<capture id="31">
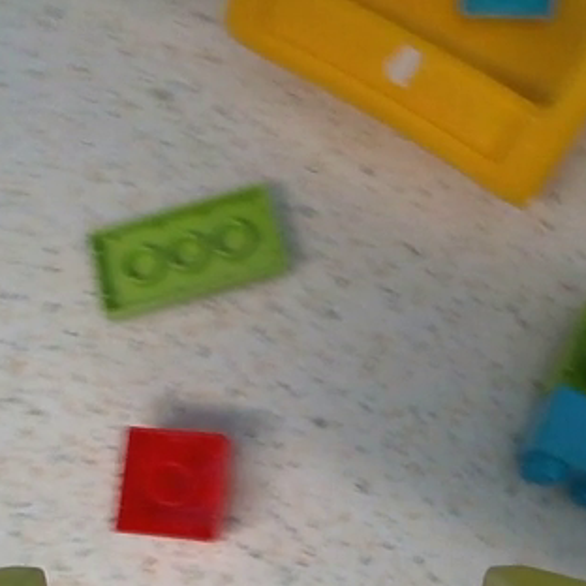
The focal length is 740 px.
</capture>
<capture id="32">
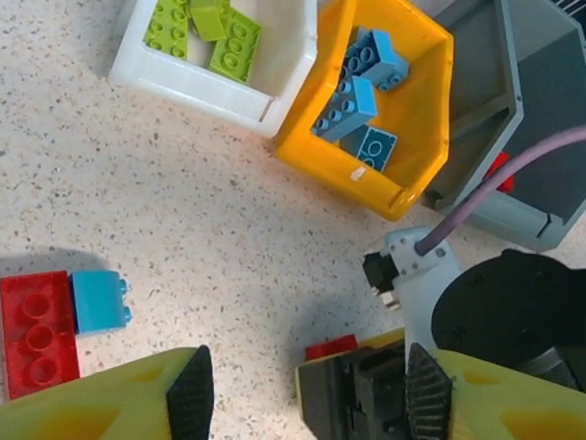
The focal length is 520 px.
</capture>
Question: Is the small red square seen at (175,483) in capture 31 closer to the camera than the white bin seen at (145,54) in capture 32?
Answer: yes

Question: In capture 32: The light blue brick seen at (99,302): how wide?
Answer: 2.7 cm

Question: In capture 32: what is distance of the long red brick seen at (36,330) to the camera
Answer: 25.4 cm

